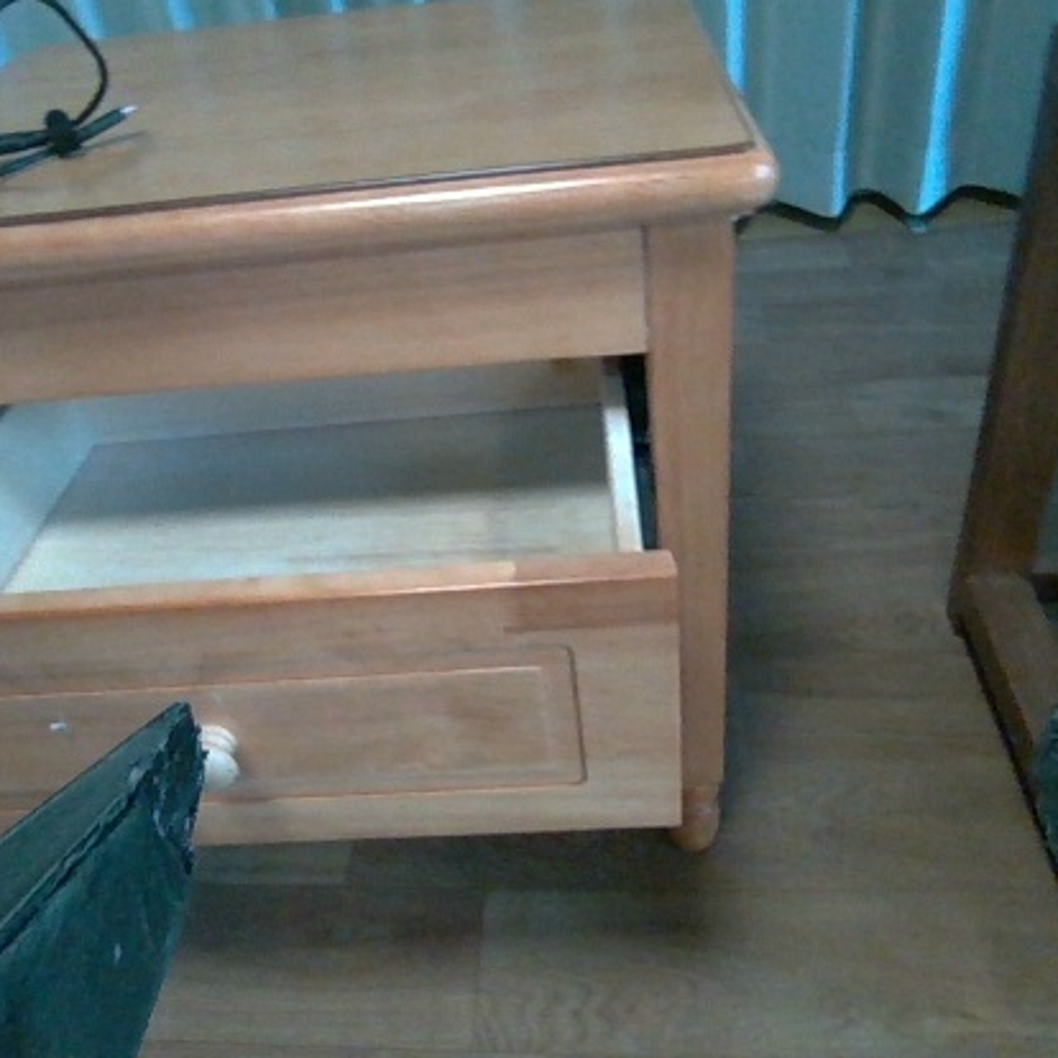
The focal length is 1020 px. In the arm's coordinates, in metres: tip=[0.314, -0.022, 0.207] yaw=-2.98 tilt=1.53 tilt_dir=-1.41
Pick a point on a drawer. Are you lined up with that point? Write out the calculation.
Drawer: at (361, 691)
Spot straight below the gripper: below the picture
Gap right in the picture: about -0.091 m
Gap up in the picture: about 0.215 m
Picture right, in the arm's axes = (cos(yaw), sin(yaw)) = (cos(-2.98), sin(-2.98)) = (-0.987, -0.161)
Picture up, in the arm's axes = (-sin(yaw), cos(yaw)) = (0.161, -0.987)
Move = gap right * picture right + gap up * picture up = -0.091 * (-0.987, -0.161) + 0.215 * (0.161, -0.987) = (0.124, -0.198) m
Goal = tip + move = (0.314, -0.022) + (0.124, -0.198) = (0.438, -0.220) m
Distance to move = sqrt(0.124^2 + (-0.198)^2) = 0.234 m
Lined up (within 0.02 m)? 0.234 >= 0.02, so no
